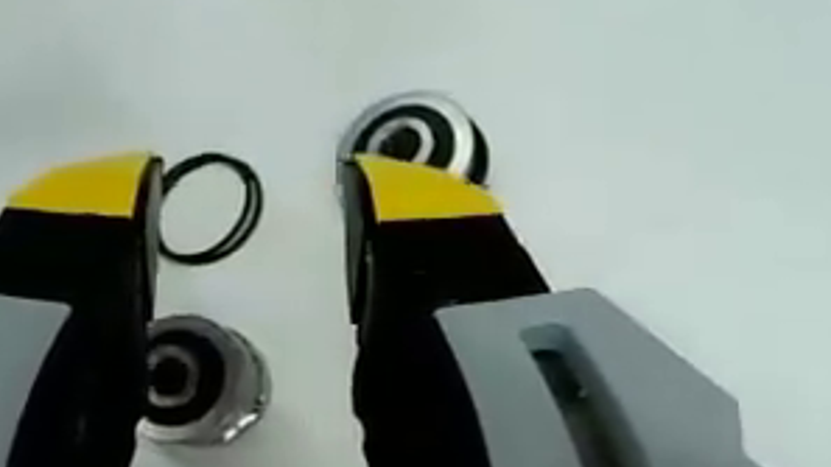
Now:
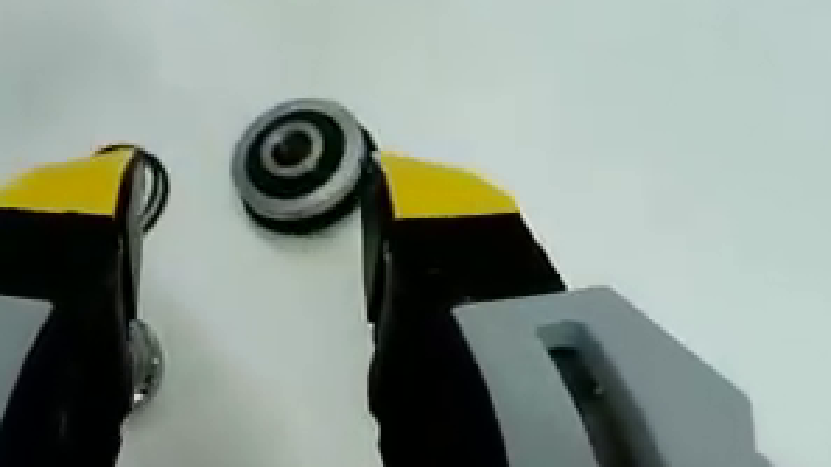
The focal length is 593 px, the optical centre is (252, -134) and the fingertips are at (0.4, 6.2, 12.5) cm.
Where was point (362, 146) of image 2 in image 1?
[471, 137]
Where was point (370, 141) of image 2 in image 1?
[476, 130]
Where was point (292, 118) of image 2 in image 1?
[397, 114]
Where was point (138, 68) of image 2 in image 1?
[174, 72]
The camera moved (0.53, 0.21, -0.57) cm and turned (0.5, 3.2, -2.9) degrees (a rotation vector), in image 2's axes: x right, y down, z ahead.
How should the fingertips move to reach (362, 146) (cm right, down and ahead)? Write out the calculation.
Match in image 1: (471, 137)
Lens distortion: too large to triangulate
Depth ≈ 15.8 cm
Right of the camera ≈ 3.2 cm
Down from the camera ≈ 8.2 cm
Offset = (right, down, depth) - fingertips = (3.2, 8.2, 15.8) - (0.4, 6.2, 12.5) = (2.8, 2.0, 3.3) cm
Is that point where the fingertips would close? no
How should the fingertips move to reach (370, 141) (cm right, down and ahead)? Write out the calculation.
Match in image 1: (476, 130)
Lens distortion: too large to triangulate
Depth ≈ 17.3 cm
Right of the camera ≈ 3.8 cm
Down from the camera ≈ 8.8 cm
Offset = (right, down, depth) - fingertips = (3.8, 8.8, 17.3) - (0.4, 6.2, 12.5) = (3.4, 2.6, 4.8) cm
Is that point where the fingertips would close? no
